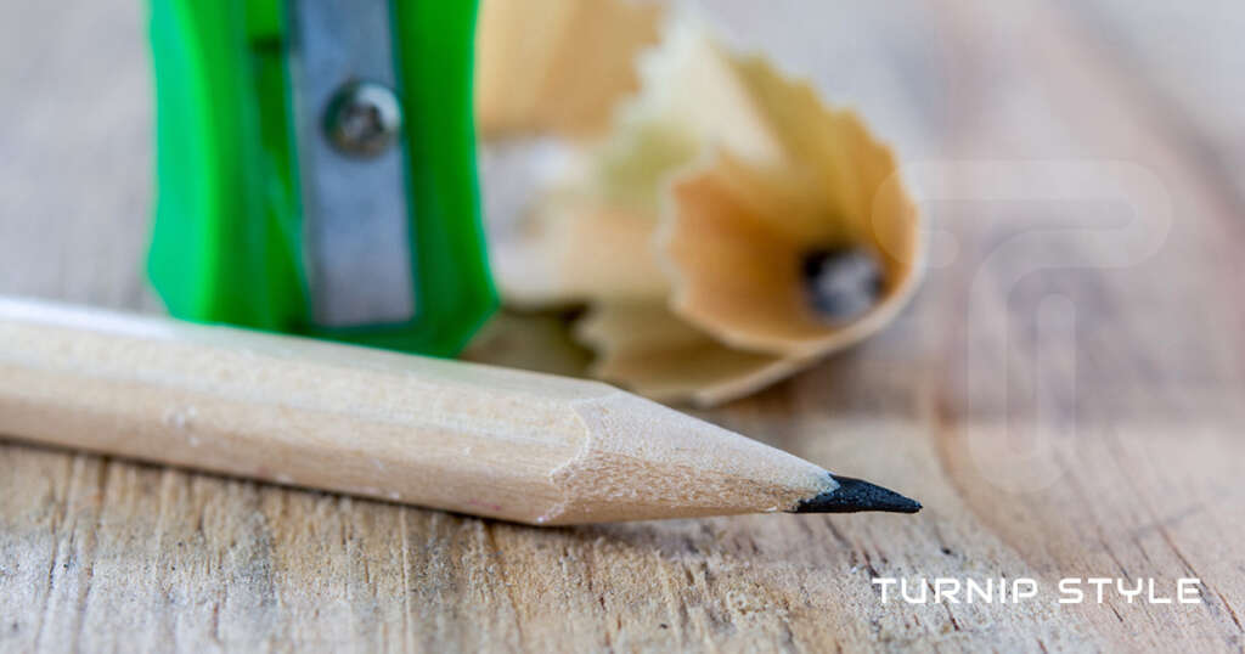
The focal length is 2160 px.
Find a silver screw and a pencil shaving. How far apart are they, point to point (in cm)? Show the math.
Silver screw: pixel (362, 118), depth ≈ 11.6 cm
Pencil shaving: pixel (722, 229), depth ≈ 12.6 cm
Offset across the image ≈ 2.1 cm
Depth offset = 12.6 − 11.6 = 1.0 cm
Distance = √(offset across the image² + depth offset²) = √(2.1² + 1.0²) = 2.3 cm
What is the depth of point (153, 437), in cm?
10.6
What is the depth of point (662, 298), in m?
0.128
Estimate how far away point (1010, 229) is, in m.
0.144
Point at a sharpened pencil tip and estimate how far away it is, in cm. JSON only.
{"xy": [857, 500], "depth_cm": 9.7}
